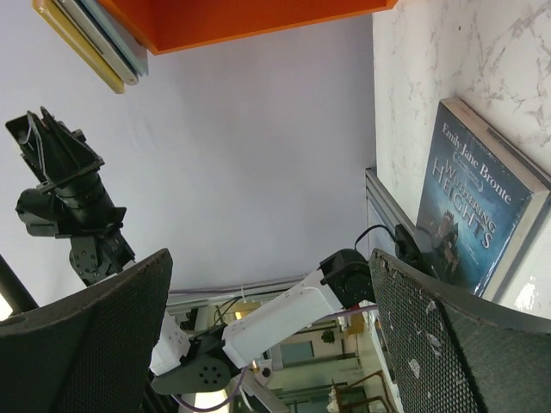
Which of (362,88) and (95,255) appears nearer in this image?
(95,255)

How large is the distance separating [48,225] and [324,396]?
538.6cm

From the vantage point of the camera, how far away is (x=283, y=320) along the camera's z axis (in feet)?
1.667

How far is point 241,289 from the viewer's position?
916 mm

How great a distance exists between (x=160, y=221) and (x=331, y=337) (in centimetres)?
538.5

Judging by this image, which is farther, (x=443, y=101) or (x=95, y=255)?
(x=95, y=255)

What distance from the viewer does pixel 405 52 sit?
0.456 meters

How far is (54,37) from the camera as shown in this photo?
608 mm

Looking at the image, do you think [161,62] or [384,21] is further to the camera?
[161,62]

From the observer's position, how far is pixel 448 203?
1.188 feet

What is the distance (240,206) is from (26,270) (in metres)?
0.592

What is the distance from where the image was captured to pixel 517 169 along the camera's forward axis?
256 mm

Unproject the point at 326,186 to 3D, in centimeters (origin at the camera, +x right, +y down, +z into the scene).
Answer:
(12.5, -5.0, 79.6)

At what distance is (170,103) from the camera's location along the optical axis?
0.680m

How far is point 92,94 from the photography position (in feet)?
2.169

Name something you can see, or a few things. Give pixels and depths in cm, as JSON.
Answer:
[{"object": "dark blue book", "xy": [482, 216], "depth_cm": 30.3}]

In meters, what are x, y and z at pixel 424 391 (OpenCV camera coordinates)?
(0.043, 0.053, 0.095)

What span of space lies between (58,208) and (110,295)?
458 millimetres
